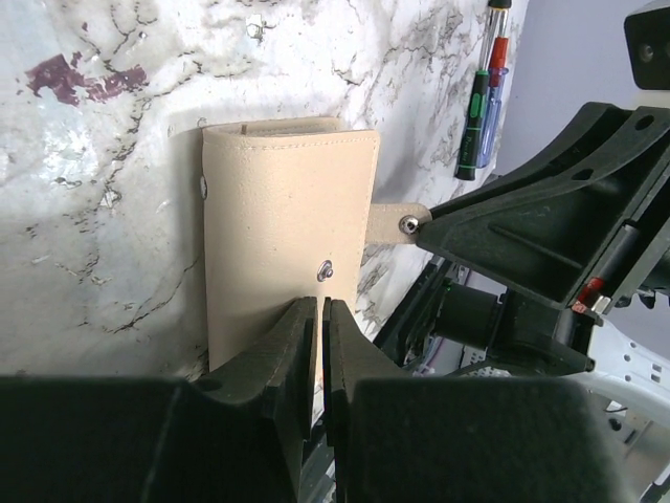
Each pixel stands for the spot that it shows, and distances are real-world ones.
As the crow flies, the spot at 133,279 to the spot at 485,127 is 37.3 centimetres.
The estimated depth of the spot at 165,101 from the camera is 10.2 centimetres.
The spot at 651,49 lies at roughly 20.9 centimetres from the camera.
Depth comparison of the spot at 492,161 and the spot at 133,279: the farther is the spot at 492,161.
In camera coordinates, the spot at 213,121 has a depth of 11.7 centimetres.
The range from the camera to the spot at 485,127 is 39.6 centimetres.
